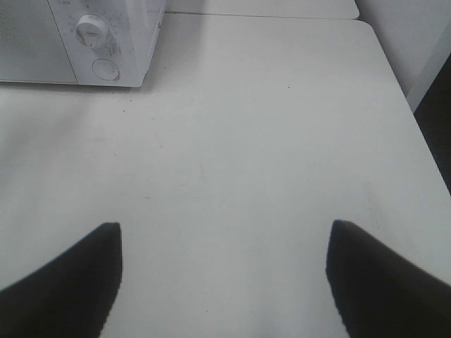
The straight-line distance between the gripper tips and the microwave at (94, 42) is 39.8 centimetres.
